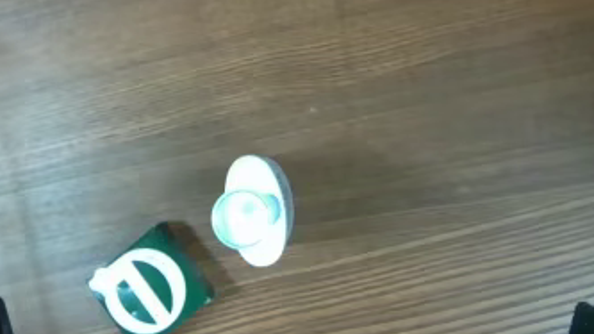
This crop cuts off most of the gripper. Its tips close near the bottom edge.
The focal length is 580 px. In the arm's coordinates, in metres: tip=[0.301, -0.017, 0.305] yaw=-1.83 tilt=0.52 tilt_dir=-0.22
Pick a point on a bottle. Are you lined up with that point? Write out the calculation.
Bottle: at (254, 211)
Going straight down, the gripper lands at: (316, 206)
Offset right in the picture ≈ -0.030 m
Offset up in the picture ≈ 0.005 m
Picture right, in the arm's axes = (cos(yaw), sin(yaw)) = (cos(-1.83), sin(-1.83)) = (-0.256, -0.967)
Picture up, in the arm's axes = (-sin(yaw), cos(yaw)) = (0.967, -0.256)
Move = offset right × picture right + offset up × picture up = -0.030 × (-0.256, -0.967) + 0.005 × (0.967, -0.256) = (0.013, 0.028) m
Target = tip + move = (0.301, -0.017) + (0.013, 0.028) = (0.314, 0.011) m
Length of the move = √(0.013² + 0.028²) = 0.031 m
Lined up (within 0.02 m)? 0.031 ≥ 0.02, so no
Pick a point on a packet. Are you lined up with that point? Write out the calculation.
Packet: at (150, 288)
Going straight down, the gripper lands at: (316, 206)
Offset right in the picture ≈ -0.110 m
Offset up in the picture ≈ -0.053 m
Picture right, in the arm's axes = (cos(yaw), sin(yaw)) = (cos(-1.83), sin(-1.83)) = (-0.256, -0.967)
Picture up, in the arm's axes = (-sin(yaw), cos(yaw)) = (0.967, -0.256)
Move = offset right × picture right + offset up × picture up = -0.110 × (-0.256, -0.967) + (-0.053) × (0.967, -0.256) = (-0.023, 0.120) m
Target = tip + move = (0.301, -0.017) + (-0.023, 0.120) = (0.278, 0.103) m
Length of the move = √((-0.023)² + 0.120²) = 0.122 m
Lined up (within 0.02 m)? 0.122 ≥ 0.02, so no
